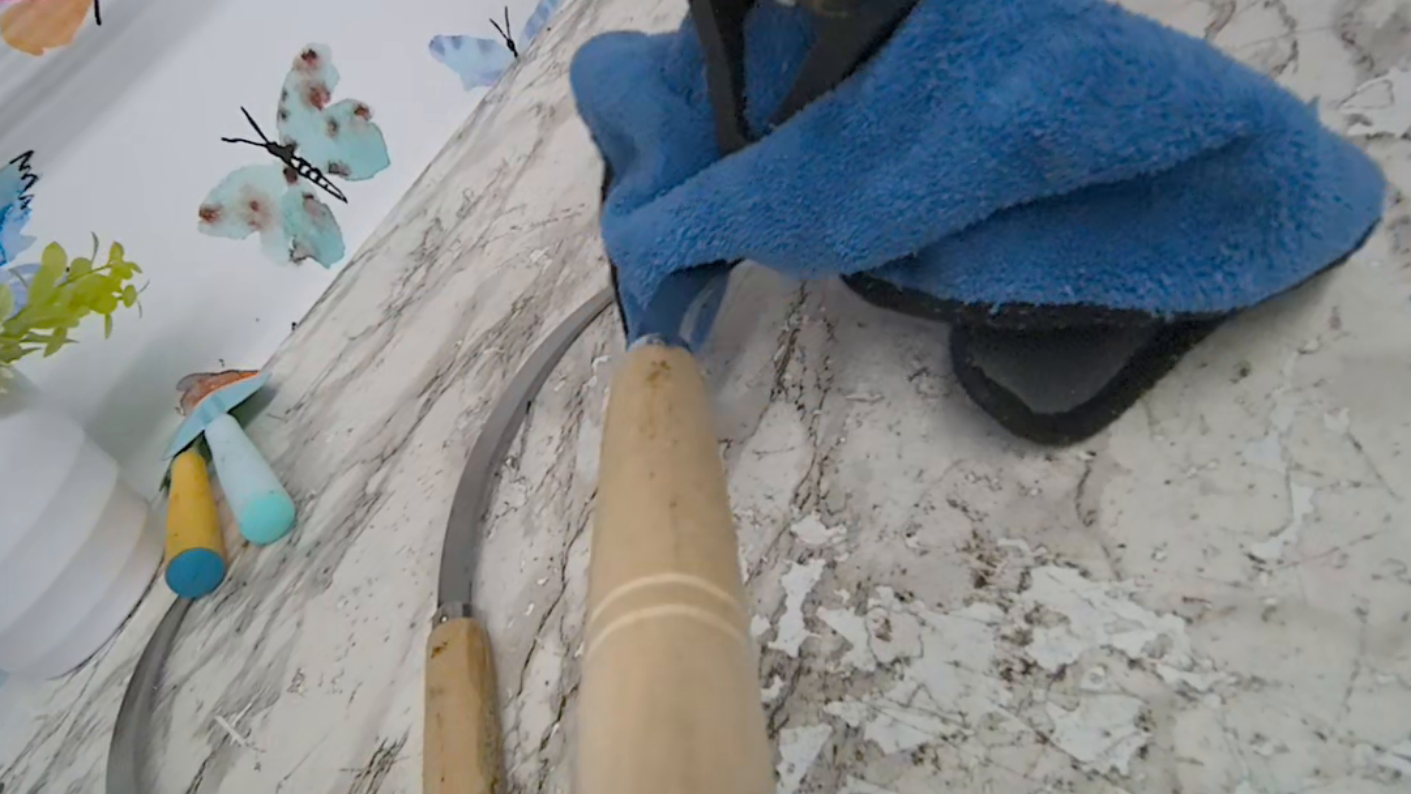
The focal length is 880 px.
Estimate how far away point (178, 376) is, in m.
0.57
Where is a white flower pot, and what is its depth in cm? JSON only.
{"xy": [0, 567], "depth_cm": 39.4}
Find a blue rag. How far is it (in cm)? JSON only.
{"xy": [1054, 159], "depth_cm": 17.8}
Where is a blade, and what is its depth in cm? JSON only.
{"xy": [462, 541], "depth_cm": 32.9}
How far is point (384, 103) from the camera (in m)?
0.65
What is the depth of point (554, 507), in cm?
32.1
